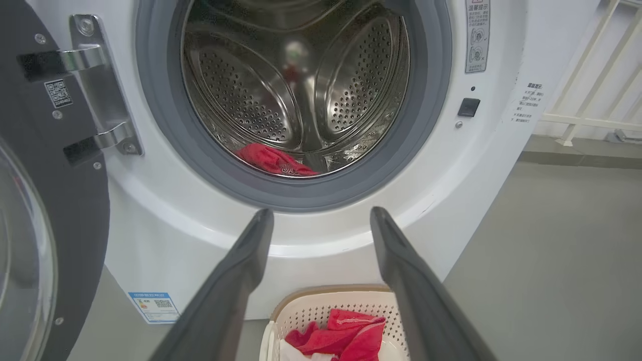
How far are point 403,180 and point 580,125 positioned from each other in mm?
1755

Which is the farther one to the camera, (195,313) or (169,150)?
(169,150)

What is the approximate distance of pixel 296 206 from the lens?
0.37 metres

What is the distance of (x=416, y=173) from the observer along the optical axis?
354mm

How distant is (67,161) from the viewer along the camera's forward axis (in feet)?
0.68

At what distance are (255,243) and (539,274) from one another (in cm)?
93.9

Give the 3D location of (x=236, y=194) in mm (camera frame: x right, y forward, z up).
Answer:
(-119, 341, 0)

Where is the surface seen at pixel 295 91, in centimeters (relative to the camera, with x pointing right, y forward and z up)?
(-6.7, 60.8, 26.0)

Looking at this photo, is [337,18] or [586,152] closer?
[337,18]

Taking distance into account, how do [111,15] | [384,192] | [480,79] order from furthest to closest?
[384,192]
[480,79]
[111,15]

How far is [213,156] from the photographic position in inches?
12.94

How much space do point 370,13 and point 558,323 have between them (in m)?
0.87

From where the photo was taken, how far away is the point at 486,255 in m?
0.75

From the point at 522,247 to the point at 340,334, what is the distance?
0.72 metres

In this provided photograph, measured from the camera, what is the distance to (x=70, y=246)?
218 mm

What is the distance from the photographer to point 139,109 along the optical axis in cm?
26.3

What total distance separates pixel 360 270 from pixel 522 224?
0.81m

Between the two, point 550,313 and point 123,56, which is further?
point 550,313

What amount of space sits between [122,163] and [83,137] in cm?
8.0

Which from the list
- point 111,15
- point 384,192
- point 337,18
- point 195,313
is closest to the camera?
point 195,313

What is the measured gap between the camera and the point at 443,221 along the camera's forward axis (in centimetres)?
39.2

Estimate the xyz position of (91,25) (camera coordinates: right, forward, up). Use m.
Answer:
(-0.215, 0.210, 0.159)

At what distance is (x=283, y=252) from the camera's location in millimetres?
400
